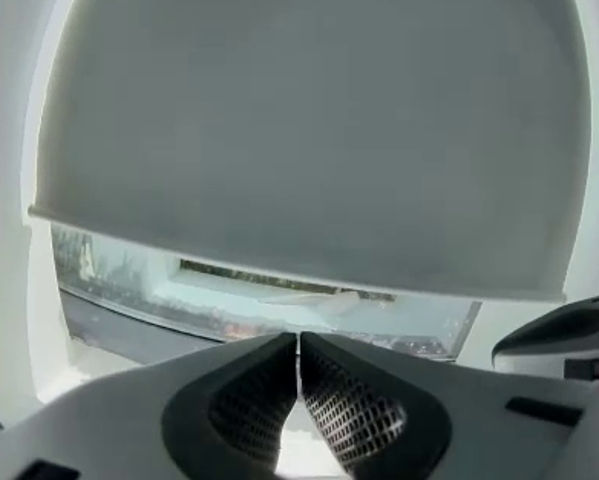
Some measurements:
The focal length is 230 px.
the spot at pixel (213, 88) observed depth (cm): 19
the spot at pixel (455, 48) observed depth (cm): 17
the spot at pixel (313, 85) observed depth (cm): 19
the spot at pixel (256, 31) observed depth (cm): 17
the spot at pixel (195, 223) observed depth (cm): 23
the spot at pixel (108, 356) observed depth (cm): 38
